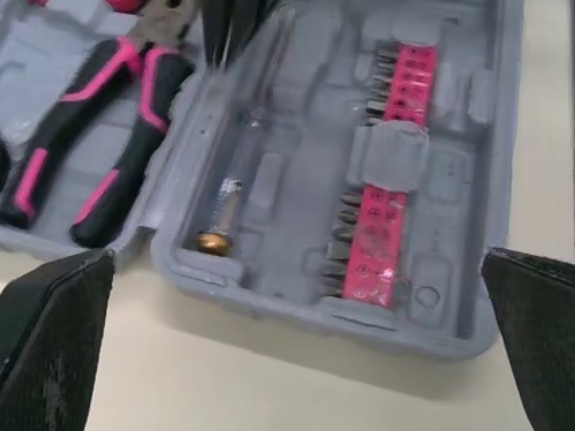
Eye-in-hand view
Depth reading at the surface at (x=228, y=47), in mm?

177

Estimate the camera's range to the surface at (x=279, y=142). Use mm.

217

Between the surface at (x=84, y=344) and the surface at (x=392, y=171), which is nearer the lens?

surface at (x=84, y=344)

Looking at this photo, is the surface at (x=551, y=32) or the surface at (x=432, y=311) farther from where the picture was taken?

surface at (x=551, y=32)

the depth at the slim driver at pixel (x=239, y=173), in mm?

208

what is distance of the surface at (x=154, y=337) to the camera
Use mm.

181

